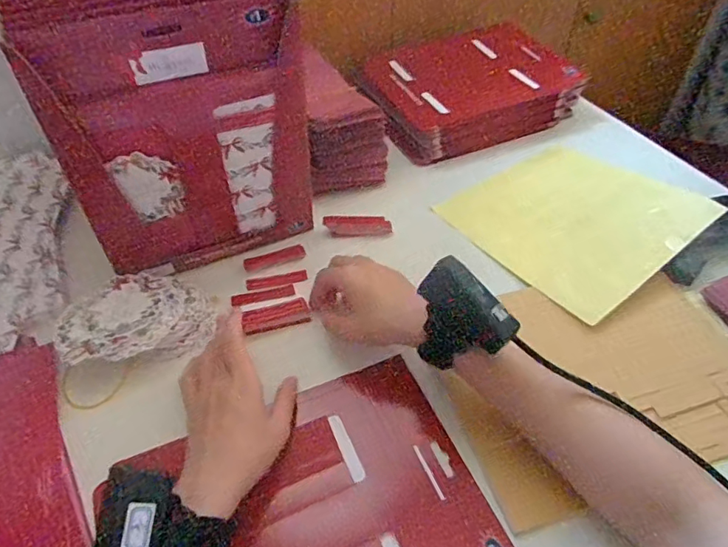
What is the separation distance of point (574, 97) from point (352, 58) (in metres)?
0.315

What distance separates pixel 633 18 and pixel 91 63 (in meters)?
1.282

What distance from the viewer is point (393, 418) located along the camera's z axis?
41.2 centimetres

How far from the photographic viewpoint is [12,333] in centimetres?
44.4

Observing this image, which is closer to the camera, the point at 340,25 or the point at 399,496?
the point at 399,496

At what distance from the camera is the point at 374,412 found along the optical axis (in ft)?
1.364

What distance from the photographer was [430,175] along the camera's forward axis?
63.2 centimetres

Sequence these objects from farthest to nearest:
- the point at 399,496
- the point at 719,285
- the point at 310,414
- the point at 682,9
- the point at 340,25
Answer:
the point at 682,9 > the point at 340,25 > the point at 719,285 > the point at 310,414 > the point at 399,496

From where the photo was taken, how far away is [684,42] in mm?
1195

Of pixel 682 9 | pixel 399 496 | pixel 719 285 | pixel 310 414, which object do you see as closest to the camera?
pixel 399 496

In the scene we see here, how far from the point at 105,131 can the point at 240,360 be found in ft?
0.658

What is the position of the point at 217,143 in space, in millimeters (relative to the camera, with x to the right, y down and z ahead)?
(-125, -111, 436)

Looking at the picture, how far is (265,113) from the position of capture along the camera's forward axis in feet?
1.444

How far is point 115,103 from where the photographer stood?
0.383 m

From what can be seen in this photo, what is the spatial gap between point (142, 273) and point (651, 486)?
434mm

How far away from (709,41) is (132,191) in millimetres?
1303

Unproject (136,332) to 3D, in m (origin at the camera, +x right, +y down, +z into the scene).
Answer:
(-0.189, 0.049, 0.425)

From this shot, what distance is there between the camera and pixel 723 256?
51.4 cm

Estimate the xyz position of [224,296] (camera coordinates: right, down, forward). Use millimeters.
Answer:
(-135, 22, 496)

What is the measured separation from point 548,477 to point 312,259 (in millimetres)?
294

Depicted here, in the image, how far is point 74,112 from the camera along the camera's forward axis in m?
0.369

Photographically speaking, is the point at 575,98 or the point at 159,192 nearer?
the point at 159,192

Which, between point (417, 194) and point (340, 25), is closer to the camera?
point (417, 194)
